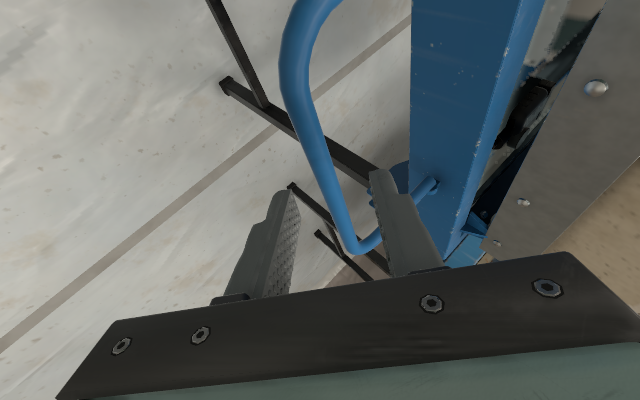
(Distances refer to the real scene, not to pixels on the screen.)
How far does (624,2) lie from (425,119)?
0.485 ft

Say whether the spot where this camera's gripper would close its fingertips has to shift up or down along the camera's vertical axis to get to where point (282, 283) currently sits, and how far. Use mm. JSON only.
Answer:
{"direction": "down", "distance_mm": 34}

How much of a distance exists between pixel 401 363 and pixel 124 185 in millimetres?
1080

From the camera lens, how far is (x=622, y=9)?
0.163 meters

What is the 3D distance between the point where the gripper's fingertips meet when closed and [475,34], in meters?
0.157

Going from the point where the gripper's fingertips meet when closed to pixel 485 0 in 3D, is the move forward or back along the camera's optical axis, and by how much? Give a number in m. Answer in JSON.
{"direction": "forward", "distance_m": 0.025}

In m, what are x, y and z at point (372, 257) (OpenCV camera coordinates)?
(0.209, 0.229, 1.130)

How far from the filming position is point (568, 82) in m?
0.207

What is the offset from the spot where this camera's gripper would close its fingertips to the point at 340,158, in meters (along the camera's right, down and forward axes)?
(0.038, -0.089, 0.473)

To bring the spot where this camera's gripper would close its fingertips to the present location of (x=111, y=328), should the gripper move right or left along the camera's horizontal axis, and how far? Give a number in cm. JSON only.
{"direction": "left", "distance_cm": 6.1}

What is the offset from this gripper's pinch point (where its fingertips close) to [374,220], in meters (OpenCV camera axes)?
(0.461, 0.178, 2.281)

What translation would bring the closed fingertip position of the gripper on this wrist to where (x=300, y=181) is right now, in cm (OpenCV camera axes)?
(-11.0, -9.5, 133.9)

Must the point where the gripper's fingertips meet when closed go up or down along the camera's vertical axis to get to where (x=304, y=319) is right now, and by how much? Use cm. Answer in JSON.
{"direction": "down", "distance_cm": 2.8}

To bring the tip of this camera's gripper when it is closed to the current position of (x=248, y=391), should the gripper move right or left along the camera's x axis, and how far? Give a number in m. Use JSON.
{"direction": "left", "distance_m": 0.020}

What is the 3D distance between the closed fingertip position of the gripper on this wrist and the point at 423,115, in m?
0.187

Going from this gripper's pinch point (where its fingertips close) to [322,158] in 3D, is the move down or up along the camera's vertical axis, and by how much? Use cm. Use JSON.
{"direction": "up", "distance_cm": 2.2}

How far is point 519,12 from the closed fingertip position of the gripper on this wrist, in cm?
15.9

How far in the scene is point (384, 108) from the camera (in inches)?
64.72

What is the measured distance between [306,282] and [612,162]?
6.923 ft

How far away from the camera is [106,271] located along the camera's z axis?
3.383 feet
